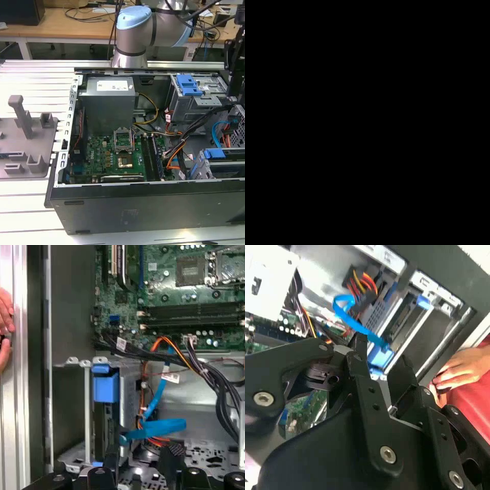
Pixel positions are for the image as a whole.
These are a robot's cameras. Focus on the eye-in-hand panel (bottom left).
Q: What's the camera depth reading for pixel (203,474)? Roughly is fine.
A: Approx. 11 cm.
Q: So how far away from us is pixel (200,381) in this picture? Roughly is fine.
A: Approx. 38 cm.
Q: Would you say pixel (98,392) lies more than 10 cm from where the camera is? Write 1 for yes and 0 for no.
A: 1
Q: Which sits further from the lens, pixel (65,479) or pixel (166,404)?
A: Pixel (166,404).
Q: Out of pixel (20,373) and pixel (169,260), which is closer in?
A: Pixel (169,260).
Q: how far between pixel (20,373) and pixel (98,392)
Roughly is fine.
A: Approx. 28 cm.
